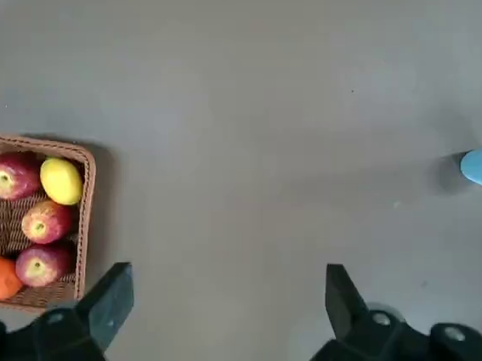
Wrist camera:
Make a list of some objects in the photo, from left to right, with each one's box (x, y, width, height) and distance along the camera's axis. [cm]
red apple: [15, 245, 58, 42]; 54.8 cm
red apple: [21, 200, 51, 45]; 54.1 cm
yellow lemon: [40, 158, 42, 48]; 52.5 cm

